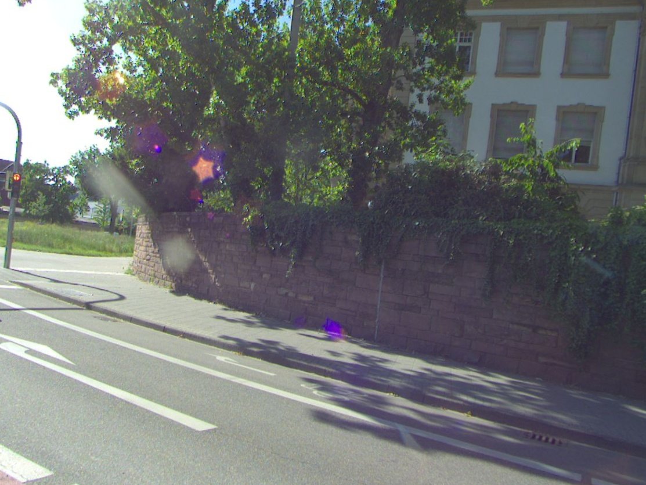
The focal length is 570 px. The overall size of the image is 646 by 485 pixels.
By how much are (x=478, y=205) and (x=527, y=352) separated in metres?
2.76

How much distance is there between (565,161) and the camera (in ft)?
42.9

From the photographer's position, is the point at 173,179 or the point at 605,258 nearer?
the point at 605,258

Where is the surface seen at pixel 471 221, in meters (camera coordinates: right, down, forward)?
(2.64, -0.35, 10.88)

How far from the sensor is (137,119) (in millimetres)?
17032

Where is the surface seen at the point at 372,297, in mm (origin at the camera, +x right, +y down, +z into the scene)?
(971, 1071, 11830)

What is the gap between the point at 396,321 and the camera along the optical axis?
11.5 meters

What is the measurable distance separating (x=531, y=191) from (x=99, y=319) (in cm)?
867

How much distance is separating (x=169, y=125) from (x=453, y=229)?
34.6 feet

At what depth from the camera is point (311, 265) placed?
12.8 meters

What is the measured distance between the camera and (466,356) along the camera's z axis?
10667 mm

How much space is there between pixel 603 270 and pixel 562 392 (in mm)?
1933

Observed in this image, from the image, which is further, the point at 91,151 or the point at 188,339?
the point at 91,151

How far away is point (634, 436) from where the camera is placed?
7265 millimetres

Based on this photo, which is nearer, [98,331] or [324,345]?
[98,331]

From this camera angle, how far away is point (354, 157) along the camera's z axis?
18.1m

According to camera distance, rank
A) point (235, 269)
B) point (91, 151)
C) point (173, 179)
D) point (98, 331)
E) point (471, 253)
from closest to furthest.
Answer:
point (98, 331) → point (471, 253) → point (235, 269) → point (173, 179) → point (91, 151)

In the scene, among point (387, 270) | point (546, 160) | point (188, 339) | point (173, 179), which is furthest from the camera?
point (173, 179)

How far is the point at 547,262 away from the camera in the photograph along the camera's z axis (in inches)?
396

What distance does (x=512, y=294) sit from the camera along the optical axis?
34.0 feet

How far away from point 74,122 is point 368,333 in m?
8.94

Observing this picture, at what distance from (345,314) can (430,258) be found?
85.6 inches

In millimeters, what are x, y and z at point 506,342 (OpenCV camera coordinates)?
(3115, 1676, 10368)
